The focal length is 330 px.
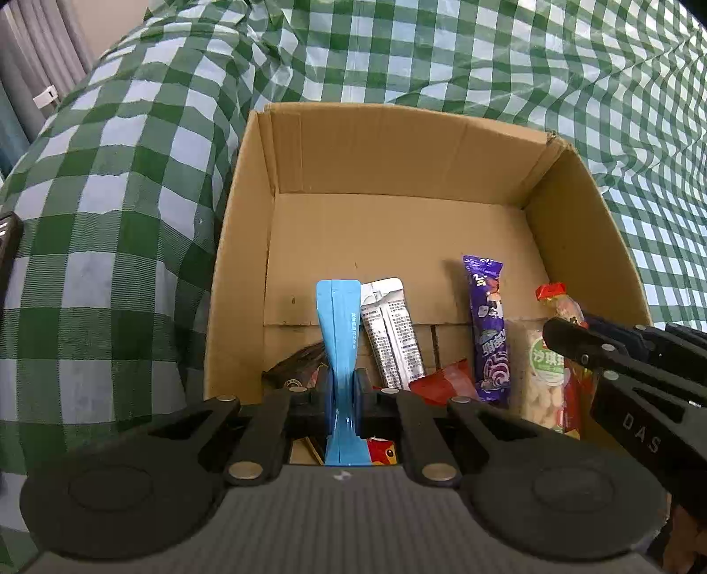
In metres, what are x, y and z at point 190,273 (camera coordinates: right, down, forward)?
(-0.102, -0.014, 0.202)

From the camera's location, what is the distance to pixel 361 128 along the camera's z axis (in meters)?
0.232

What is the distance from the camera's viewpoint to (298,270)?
26.4 centimetres

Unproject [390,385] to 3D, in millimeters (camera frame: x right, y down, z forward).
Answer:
(32, 63, 220)

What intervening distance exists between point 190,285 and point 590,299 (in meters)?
0.309

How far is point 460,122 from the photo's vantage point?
0.222 meters

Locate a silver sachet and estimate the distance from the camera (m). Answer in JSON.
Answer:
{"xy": [389, 335], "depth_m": 0.236}

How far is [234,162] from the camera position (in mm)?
267

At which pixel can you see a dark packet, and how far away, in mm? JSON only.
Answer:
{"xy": [294, 368], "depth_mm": 219}

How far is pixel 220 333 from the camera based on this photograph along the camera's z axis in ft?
0.481

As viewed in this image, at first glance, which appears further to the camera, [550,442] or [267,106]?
[267,106]

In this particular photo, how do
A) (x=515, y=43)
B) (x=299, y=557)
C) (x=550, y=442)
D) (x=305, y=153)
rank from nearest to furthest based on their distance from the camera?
(x=299, y=557), (x=550, y=442), (x=305, y=153), (x=515, y=43)

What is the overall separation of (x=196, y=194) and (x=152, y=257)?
0.066 metres

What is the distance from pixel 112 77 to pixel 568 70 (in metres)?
0.556

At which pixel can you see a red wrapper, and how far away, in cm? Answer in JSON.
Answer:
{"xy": [446, 384], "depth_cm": 21.2}

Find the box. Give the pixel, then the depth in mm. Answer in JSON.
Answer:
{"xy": [247, 247], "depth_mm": 202}

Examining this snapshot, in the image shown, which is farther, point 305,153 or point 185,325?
point 305,153

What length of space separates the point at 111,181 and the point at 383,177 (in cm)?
22.2

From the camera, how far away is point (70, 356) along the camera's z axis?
11.6 cm

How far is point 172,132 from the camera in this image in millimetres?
196

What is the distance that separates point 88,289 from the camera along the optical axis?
0.131m

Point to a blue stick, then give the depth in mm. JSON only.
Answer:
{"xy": [340, 335], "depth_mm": 157}

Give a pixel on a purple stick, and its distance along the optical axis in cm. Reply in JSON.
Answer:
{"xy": [488, 331], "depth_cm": 22.9}
